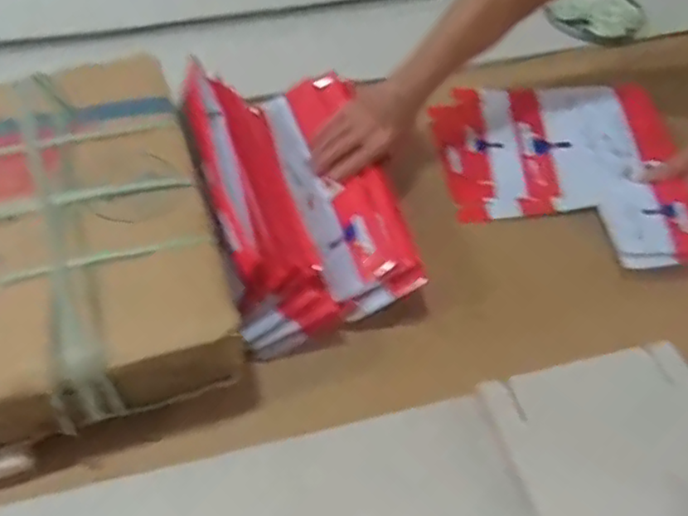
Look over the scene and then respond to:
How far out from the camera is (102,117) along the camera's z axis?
77.3 cm

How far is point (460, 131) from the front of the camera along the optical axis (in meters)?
0.965

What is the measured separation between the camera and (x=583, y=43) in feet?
3.787

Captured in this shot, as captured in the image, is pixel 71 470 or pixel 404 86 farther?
pixel 404 86

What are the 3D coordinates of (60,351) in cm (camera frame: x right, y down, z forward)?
(-24.8, 8.2, 57.0)

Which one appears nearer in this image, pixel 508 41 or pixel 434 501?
pixel 434 501

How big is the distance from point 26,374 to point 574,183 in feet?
2.308

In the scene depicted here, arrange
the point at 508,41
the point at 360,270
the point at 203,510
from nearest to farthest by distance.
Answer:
1. the point at 203,510
2. the point at 360,270
3. the point at 508,41

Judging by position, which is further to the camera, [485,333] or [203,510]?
[485,333]

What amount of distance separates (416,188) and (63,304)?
48.1 centimetres

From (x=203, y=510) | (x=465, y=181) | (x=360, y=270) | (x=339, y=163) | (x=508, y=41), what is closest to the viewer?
(x=203, y=510)

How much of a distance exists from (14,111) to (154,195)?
21.6 centimetres

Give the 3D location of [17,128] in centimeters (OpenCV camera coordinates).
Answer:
(-35.1, -14.0, 70.2)

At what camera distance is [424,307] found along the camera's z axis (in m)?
0.775

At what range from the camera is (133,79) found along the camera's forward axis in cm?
79.8

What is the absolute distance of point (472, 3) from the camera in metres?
0.807

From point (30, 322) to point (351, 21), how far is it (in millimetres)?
732

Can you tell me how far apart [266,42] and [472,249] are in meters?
0.512

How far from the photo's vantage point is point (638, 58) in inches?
44.93

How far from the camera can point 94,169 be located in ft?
2.271

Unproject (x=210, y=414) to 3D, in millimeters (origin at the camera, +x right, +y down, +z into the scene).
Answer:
(-137, 161, 671)

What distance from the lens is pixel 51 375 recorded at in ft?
1.845

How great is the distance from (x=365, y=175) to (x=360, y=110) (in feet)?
0.276
